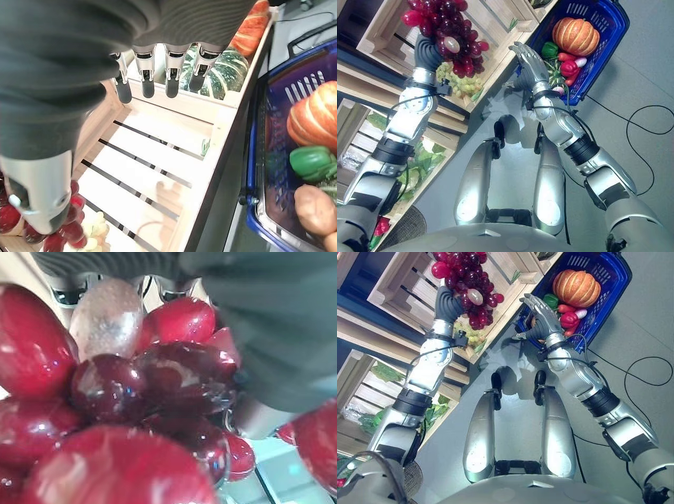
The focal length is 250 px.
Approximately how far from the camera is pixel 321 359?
6.1cm

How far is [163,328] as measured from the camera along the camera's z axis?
12.9 centimetres

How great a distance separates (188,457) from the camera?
2.64 inches

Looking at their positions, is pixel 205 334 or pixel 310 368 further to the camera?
pixel 205 334

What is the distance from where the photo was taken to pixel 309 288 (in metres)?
0.05

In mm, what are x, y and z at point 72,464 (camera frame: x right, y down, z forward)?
(-24, 22, 61)

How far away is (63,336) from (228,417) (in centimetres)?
6.1

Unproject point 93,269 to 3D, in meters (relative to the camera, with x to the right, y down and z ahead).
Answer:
(-0.025, -0.036, 0.089)

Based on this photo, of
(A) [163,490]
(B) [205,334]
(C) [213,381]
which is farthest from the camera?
(B) [205,334]

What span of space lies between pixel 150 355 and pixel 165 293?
0.06m

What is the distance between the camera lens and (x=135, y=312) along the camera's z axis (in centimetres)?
11.2

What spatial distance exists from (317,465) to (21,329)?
101mm

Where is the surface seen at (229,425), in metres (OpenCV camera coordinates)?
(0.022, 0.018, 0.094)

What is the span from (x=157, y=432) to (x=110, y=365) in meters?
0.03

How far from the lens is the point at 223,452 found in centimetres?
8.5

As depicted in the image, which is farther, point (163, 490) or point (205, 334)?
point (205, 334)

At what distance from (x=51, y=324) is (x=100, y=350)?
32 millimetres

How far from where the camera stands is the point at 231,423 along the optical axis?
9.3cm

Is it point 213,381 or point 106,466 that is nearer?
point 106,466

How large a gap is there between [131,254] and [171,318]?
55mm

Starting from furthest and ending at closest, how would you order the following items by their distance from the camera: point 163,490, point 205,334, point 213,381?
point 205,334, point 213,381, point 163,490

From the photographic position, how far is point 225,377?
0.271 ft

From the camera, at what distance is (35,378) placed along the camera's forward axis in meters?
0.07
